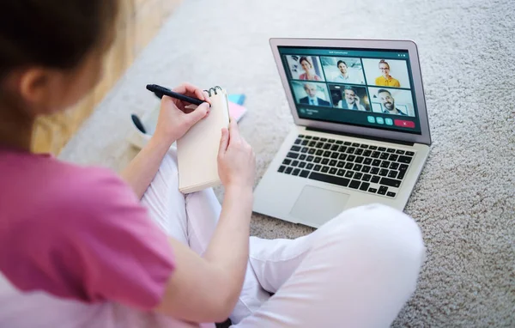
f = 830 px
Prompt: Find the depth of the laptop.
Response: About 1.71 metres from the camera.

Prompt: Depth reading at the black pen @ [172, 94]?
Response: Approximately 1.52 metres.

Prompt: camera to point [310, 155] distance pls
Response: 1.73 metres from the camera.

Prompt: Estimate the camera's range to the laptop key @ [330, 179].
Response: 1.66 metres, roughly.

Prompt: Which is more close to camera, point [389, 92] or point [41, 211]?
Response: Point [41, 211] sits closer.

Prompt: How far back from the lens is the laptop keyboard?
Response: It's 1.66 metres away.

